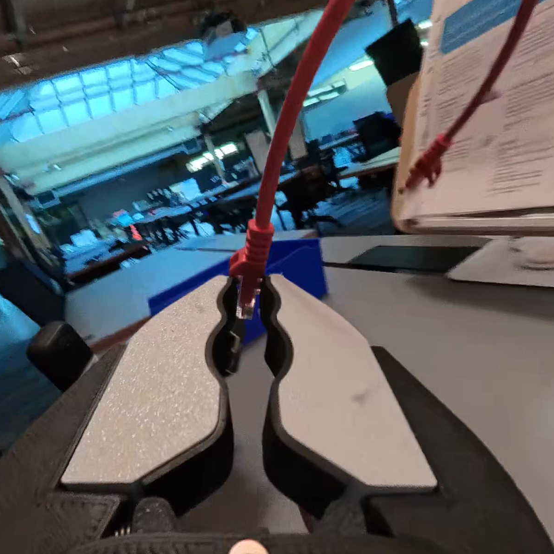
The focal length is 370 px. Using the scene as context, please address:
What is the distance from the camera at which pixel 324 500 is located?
0.067 m

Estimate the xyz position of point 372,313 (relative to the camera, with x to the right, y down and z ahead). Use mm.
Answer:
(139, 59, 567)

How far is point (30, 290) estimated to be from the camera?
136.0 centimetres

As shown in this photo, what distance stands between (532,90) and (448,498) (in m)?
0.508

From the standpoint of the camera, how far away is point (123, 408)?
0.073 meters

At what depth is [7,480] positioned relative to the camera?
2.26 inches

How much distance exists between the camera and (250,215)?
4.395 meters

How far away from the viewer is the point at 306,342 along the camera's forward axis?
0.314ft

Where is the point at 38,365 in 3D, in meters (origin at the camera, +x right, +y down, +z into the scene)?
(-0.210, 0.079, 0.304)

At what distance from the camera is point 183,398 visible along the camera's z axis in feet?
0.250

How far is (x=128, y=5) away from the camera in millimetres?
4484

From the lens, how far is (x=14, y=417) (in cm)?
256.5

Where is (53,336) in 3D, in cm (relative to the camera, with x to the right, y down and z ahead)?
(-19.9, 5.5, 31.1)
